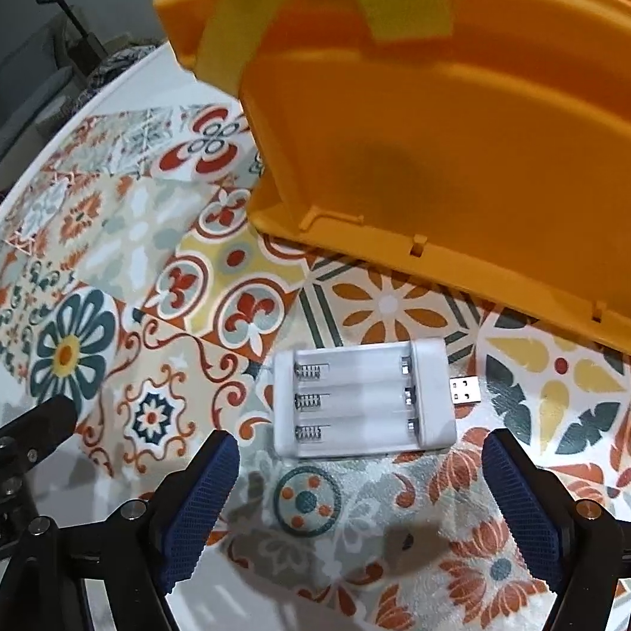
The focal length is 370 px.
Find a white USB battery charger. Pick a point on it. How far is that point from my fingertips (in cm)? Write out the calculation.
Where the fingertips would meet: pixel (362, 439), depth ≈ 12.9 cm
White USB battery charger: pixel (364, 401), depth ≈ 15.7 cm
Ahead = object depth − fingertip depth = 15.7 − 12.9 = 2.8 cm
Right of the fingertips ≈ 0.1 cm
Down from the fingertips ≈ -0.9 cm
Total distance = √(ahead² + right² + down²) = √(2.8² + 0.1² + (-0.9)²) = 2.9 cm
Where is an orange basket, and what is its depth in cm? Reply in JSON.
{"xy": [504, 148], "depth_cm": 9.7}
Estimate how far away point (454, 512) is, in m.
0.142
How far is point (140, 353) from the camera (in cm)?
18.3
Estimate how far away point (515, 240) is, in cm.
14.2
